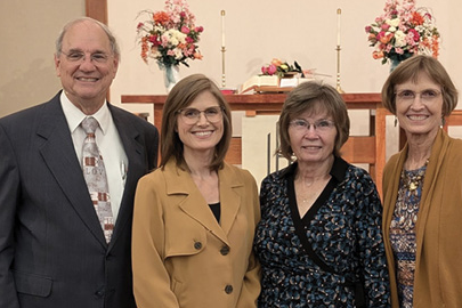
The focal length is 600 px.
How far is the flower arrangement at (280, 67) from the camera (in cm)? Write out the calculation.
Edges: (260, 69), (304, 73)
Real span ≈ 34.2 cm
Span in pixels = sqrt((304 - 260)^2 + (73 - 69)^2) = 44 px
Depth = focal length * real span / span in pixels = 600 * 34.2 / 44 = 466.4 cm
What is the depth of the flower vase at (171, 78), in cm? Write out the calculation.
Edges: (165, 66), (169, 92)
Real span ≈ 21.3 cm
Span in pixels = sqrt((169 - 165)^2 + (92 - 66)^2) = 26 px
Depth = focal length * real span / span in pixels = 600 * 21.3 / 26 = 491.5 cm
